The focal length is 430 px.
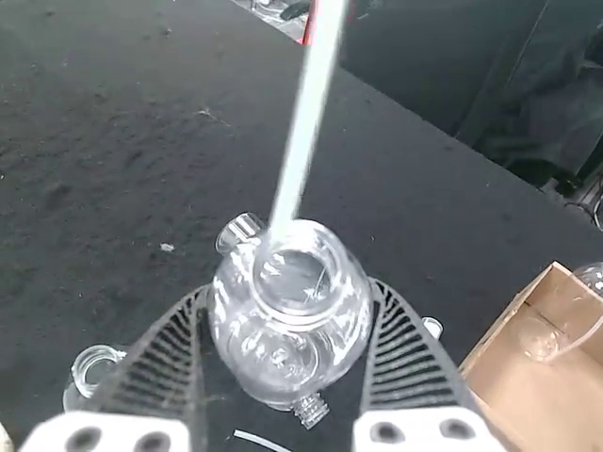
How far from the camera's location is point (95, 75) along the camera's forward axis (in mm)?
446

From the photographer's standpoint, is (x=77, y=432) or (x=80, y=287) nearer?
(x=77, y=432)

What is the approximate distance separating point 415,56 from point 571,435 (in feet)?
1.92

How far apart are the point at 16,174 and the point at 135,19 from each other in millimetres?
263

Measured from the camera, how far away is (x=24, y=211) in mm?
338

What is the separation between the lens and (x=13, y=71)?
1.423 feet

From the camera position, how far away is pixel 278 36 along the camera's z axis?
0.54 metres

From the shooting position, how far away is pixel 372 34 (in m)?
0.72

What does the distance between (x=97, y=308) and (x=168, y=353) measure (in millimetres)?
234

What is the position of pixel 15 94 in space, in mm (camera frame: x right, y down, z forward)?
(-271, -123, 415)

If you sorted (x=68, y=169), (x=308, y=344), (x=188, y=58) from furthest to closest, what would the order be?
(x=188, y=58)
(x=68, y=169)
(x=308, y=344)

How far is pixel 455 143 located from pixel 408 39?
31.0 cm

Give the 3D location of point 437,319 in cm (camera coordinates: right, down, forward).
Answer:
(11.1, 7.7, 33.7)

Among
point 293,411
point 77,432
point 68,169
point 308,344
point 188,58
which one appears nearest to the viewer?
point 77,432

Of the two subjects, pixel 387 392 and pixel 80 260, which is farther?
pixel 80 260

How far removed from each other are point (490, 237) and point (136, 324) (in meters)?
0.31

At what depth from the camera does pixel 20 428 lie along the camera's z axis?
0.829 feet

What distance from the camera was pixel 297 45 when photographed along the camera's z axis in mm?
532

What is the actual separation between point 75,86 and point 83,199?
150 millimetres

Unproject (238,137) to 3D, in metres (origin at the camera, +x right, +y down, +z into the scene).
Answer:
(-0.056, -0.082, 0.421)

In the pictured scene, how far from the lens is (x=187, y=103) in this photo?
0.44 metres

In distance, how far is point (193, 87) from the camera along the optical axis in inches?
17.99

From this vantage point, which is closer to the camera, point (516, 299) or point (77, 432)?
point (77, 432)
